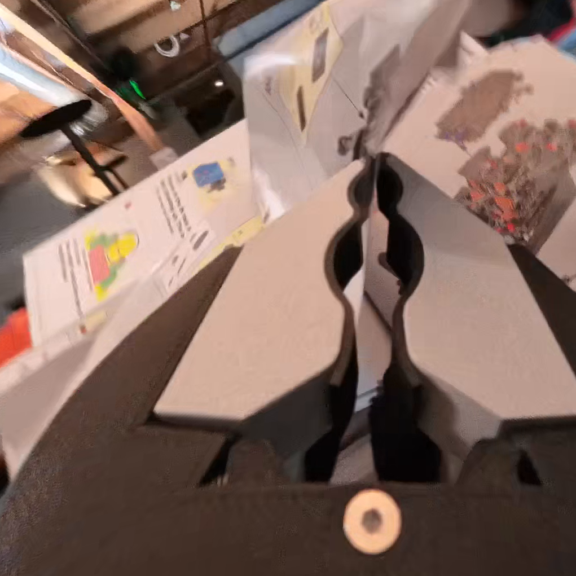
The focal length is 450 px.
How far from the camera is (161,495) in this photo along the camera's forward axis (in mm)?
64

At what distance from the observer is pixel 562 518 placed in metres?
0.05

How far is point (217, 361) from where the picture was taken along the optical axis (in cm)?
7.8

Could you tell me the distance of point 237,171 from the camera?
1.271 feet

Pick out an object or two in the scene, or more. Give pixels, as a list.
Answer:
- booklet page (365, 303)

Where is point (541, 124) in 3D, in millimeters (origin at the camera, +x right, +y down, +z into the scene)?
(186, -119, 290)

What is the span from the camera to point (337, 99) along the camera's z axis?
0.13 m

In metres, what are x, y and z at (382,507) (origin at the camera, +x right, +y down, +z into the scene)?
(0.011, 0.024, 0.055)

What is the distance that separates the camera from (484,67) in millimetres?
327

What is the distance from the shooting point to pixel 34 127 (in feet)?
8.90

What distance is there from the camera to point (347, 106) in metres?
0.13
